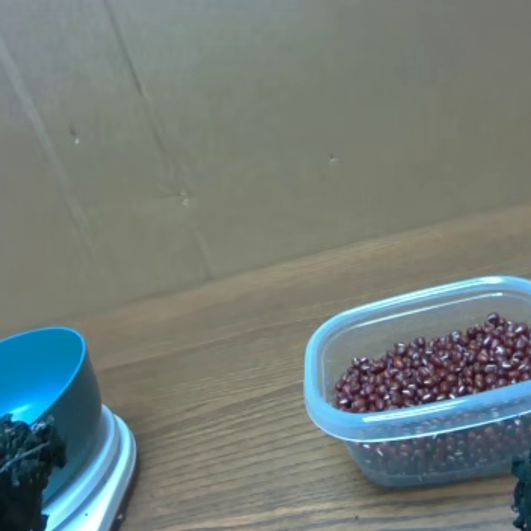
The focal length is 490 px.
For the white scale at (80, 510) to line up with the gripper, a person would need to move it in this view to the right.
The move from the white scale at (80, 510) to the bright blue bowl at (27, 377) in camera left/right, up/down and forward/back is 8.4 cm left, 6.6 cm up and 9.1 cm forward.
